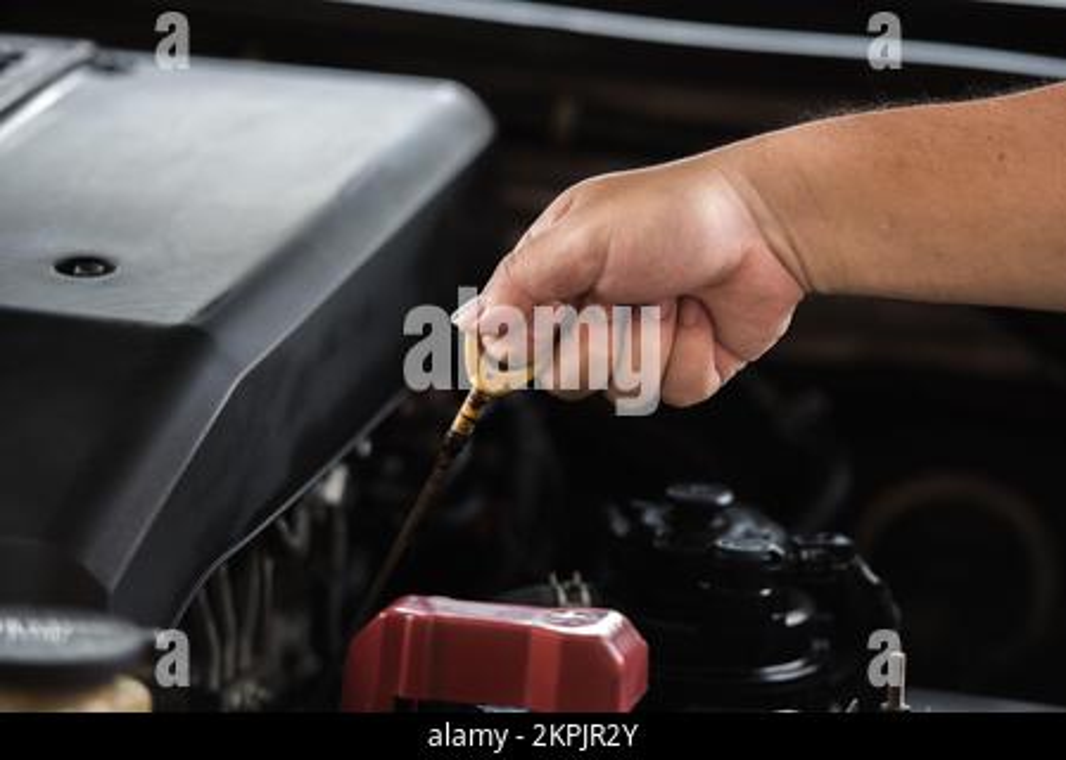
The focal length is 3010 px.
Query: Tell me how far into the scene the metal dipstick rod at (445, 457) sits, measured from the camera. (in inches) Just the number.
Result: 43.3
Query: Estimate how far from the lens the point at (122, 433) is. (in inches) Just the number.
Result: 41.9
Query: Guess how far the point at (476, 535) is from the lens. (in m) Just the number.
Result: 1.430
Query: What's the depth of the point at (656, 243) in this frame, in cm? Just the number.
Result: 109.6
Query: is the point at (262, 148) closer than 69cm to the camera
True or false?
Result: false
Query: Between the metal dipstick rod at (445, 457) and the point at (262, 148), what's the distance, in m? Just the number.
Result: 0.301
